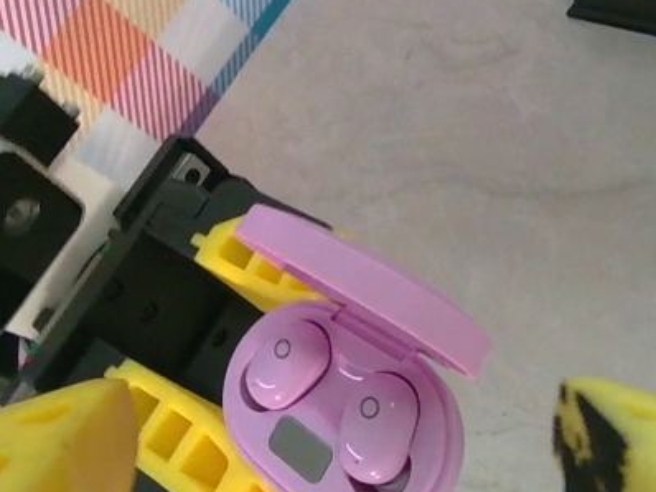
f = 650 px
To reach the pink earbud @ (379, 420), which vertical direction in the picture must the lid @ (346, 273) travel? down
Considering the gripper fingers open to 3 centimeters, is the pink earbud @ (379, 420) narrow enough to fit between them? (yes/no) yes
